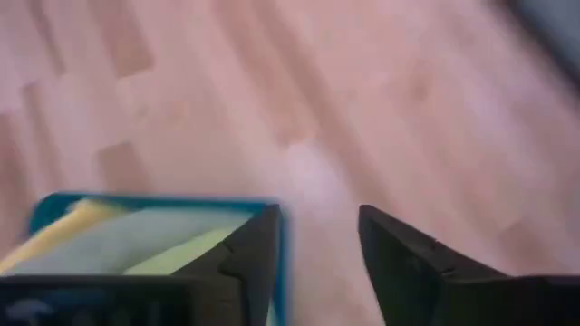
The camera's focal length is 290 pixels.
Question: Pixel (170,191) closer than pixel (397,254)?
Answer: no

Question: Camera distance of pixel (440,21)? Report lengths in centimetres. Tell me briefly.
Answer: About 39.5 centimetres from the camera.

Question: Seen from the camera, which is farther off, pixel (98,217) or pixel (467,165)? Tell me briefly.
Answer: Looks like pixel (467,165).

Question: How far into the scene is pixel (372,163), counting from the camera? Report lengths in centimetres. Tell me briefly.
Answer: Estimated at 32.0 centimetres.

